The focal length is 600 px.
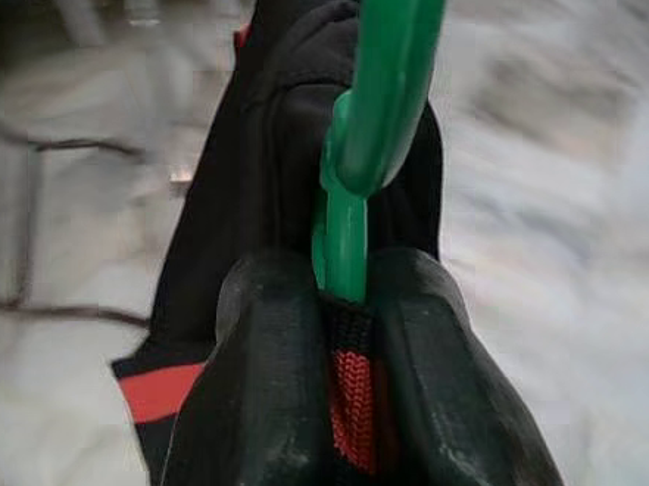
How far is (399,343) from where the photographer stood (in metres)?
0.067

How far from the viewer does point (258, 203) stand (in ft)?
0.363

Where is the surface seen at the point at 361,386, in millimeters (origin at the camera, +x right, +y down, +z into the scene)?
(4, 17, 69)

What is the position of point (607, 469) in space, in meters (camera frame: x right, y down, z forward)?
(0.349, 0.280, 0.756)

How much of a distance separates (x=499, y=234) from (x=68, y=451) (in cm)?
71.2

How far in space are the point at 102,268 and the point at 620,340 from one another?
0.795 meters

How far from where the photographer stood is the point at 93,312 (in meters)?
0.835

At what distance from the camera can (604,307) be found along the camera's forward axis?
0.877 metres

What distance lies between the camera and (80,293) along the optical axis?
37.02 inches

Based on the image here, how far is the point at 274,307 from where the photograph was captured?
6.9cm

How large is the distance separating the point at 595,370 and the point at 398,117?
86.8cm

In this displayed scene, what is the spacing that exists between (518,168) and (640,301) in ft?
0.933

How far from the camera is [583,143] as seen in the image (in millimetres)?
1041

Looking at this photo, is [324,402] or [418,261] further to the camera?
[418,261]

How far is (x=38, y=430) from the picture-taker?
0.822 meters

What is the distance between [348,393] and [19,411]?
3.013 ft

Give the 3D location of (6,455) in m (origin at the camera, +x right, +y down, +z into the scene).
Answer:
(-0.444, 0.297, 0.807)

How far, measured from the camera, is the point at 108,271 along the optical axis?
0.964m

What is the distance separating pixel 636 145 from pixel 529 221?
0.250 m
